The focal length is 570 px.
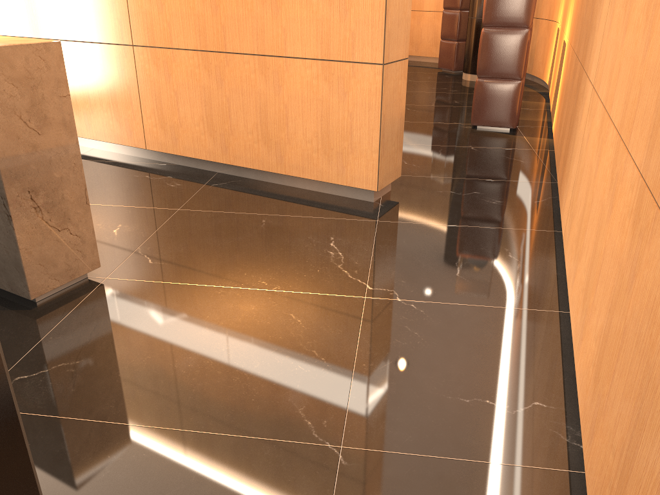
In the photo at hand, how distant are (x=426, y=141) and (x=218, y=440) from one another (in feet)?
13.9

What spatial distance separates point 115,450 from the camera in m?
1.85

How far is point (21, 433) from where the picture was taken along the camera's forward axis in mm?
1026

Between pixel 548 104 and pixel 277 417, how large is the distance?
6641mm

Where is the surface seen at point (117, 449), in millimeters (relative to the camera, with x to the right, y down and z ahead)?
(-691, 657, 1860)

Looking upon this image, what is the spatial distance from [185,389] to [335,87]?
233cm

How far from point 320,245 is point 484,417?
156 cm

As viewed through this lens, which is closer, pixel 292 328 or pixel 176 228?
pixel 292 328

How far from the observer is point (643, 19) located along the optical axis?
1775 millimetres

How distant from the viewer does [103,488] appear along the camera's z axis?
1.71 metres

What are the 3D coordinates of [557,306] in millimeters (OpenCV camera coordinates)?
(1080, 280, 2716)

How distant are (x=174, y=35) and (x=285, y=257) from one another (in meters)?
2.15

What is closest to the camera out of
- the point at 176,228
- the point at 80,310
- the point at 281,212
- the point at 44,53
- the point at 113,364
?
the point at 113,364

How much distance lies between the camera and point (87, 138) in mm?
5137

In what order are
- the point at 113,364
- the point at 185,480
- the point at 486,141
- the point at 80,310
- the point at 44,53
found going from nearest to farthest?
the point at 185,480, the point at 113,364, the point at 44,53, the point at 80,310, the point at 486,141

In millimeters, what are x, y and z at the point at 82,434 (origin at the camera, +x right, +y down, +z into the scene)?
(-831, 627, 1922)

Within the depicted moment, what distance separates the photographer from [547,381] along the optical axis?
7.21 feet

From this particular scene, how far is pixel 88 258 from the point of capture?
286 cm

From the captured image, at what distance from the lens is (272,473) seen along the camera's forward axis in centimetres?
177

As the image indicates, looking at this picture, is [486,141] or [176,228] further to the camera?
[486,141]

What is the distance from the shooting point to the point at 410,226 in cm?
360

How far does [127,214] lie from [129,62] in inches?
60.2

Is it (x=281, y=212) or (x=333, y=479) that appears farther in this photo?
(x=281, y=212)
